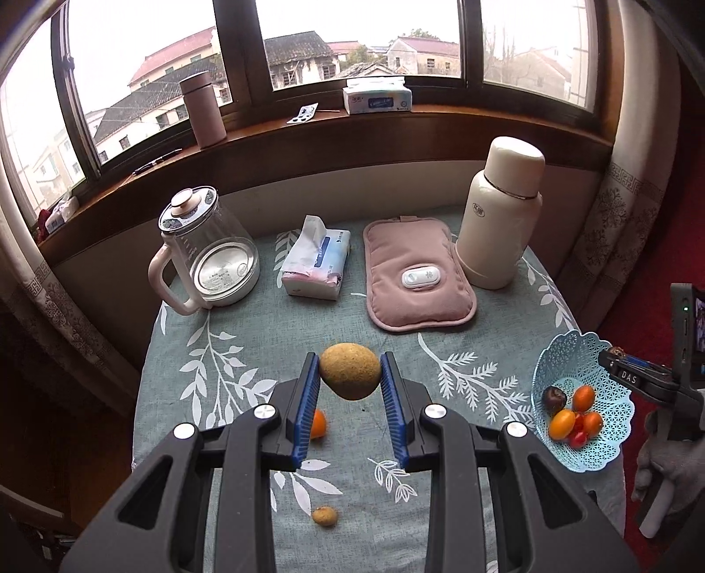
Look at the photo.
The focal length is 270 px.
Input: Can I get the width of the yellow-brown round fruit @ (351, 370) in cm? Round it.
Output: Maybe 3 cm.
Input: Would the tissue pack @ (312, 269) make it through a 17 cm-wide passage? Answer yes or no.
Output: yes
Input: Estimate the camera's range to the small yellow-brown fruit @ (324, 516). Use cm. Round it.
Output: 23 cm from the camera.
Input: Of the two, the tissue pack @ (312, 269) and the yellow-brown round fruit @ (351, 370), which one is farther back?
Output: My answer is the tissue pack.
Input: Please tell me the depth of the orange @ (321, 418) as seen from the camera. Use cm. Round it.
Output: The depth is 31 cm.
